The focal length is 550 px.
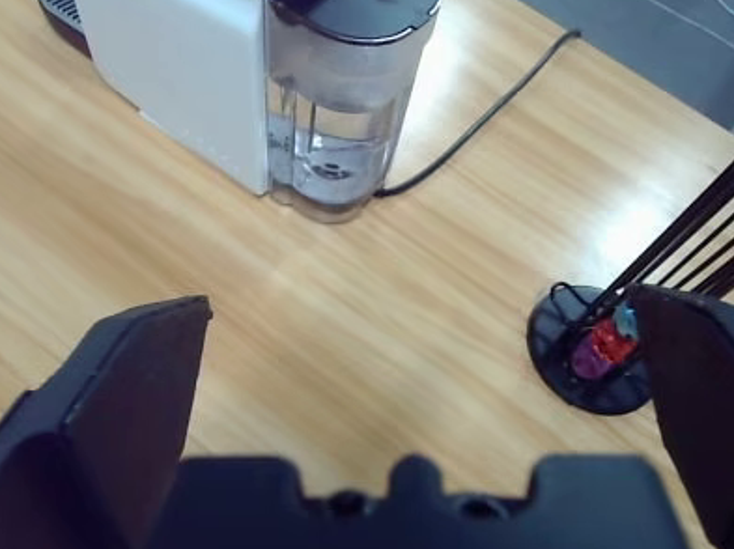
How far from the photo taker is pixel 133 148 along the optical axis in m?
0.461

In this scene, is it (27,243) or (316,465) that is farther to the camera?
(27,243)

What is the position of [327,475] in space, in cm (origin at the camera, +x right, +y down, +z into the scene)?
(-2.5, 12.7, 34.5)

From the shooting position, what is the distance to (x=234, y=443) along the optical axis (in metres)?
0.347

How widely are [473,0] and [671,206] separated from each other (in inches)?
12.55

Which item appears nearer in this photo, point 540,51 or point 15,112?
point 15,112

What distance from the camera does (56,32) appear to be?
515 millimetres

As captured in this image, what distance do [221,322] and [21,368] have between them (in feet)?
0.396

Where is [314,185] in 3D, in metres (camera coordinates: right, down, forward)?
(-0.038, -0.064, 0.420)

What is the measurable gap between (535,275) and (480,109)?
0.190 meters

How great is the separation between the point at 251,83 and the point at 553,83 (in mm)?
363

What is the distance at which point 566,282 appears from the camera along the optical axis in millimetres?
455

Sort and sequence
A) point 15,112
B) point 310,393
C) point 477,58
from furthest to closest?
point 477,58 > point 15,112 > point 310,393

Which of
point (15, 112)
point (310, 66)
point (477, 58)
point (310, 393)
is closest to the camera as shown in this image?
point (310, 66)

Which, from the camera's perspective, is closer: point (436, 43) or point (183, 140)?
point (183, 140)

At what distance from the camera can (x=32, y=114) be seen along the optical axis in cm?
46.4

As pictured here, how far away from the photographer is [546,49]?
62.1 centimetres

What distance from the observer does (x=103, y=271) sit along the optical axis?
15.73 inches

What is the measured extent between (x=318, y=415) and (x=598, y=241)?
295 mm

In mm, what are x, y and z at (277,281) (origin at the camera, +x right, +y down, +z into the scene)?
(-65, 5, 416)

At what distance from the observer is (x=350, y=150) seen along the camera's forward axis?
0.389m

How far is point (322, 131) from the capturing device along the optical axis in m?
0.374

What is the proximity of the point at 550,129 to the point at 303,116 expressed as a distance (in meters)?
0.290
